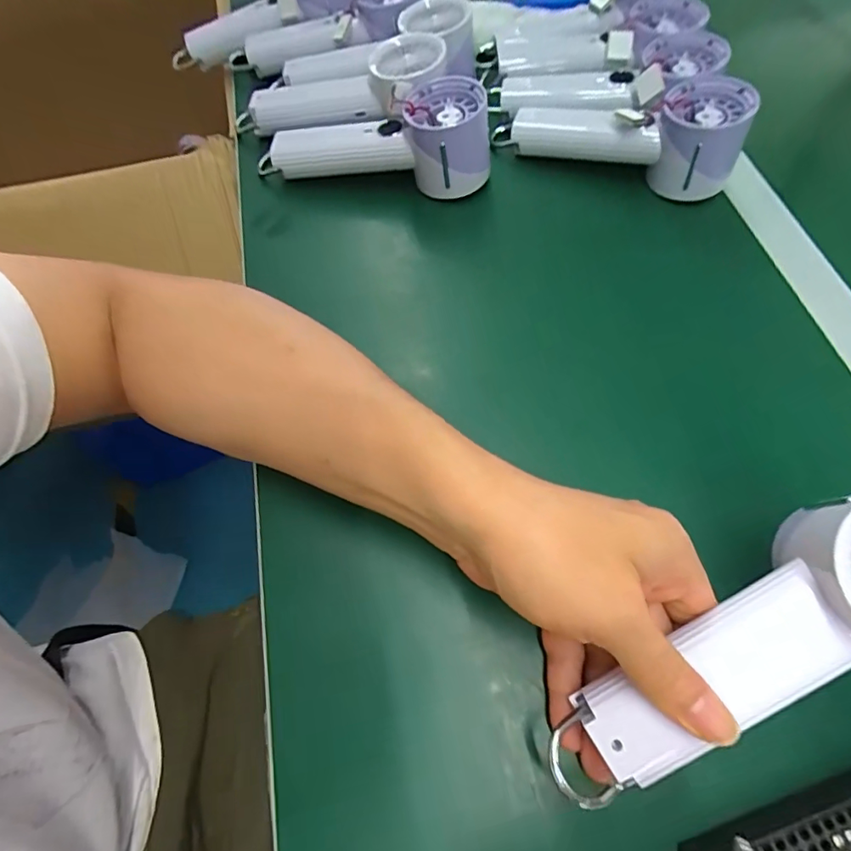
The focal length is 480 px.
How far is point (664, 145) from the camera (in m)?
0.354
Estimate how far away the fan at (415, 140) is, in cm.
38.2
